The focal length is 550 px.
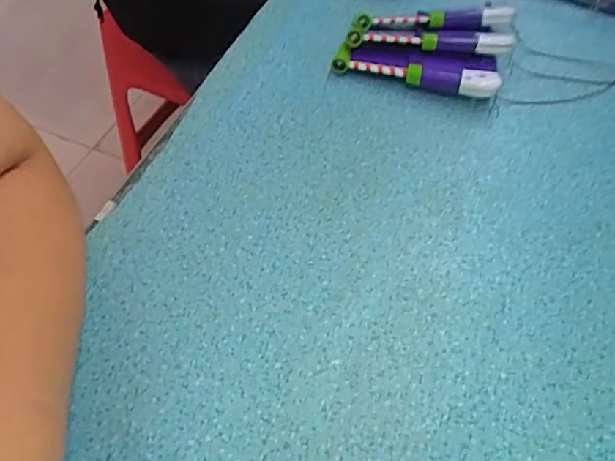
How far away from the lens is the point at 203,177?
0.36 metres

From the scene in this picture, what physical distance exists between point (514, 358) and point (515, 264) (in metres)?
0.06

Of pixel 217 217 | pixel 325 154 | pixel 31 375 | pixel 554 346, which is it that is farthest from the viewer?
pixel 325 154

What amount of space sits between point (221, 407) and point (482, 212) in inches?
7.85

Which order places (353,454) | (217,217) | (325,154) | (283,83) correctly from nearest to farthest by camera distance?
1. (353,454)
2. (217,217)
3. (325,154)
4. (283,83)

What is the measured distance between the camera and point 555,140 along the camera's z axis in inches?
15.86

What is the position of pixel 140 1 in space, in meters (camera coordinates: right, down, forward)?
(-0.208, -0.286, 0.692)

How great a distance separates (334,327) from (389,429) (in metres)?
0.06

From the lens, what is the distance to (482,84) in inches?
16.40

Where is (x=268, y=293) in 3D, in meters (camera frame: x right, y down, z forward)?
(-0.022, 0.036, 0.312)

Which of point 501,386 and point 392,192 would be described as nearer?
point 501,386

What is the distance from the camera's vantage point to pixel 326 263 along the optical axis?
1.066 ft

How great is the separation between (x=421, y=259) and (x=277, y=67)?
0.20m

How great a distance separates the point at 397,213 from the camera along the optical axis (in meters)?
0.35

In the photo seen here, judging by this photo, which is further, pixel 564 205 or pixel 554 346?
pixel 564 205

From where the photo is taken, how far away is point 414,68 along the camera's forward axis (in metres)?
0.42

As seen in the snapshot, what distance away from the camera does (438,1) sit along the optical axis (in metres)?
0.56

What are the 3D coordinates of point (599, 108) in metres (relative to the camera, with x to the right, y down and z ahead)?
(0.226, -0.094, 0.430)

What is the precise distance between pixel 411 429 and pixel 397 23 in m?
0.33

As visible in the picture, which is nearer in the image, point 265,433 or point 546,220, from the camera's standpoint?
point 265,433

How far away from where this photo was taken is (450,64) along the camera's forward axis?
1.406 ft

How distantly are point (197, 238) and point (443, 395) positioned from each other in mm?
164

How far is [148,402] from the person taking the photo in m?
0.27
